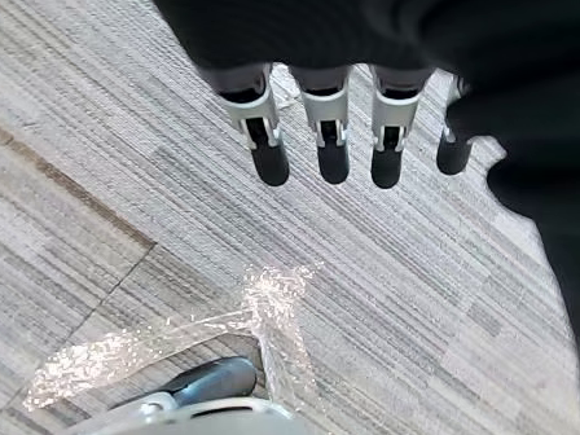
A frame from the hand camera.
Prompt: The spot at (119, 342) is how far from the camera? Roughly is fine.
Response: 56 cm

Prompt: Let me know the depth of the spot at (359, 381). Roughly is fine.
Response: 57 cm

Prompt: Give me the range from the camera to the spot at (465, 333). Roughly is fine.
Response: 59 cm

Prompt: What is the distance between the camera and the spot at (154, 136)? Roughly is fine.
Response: 58 cm

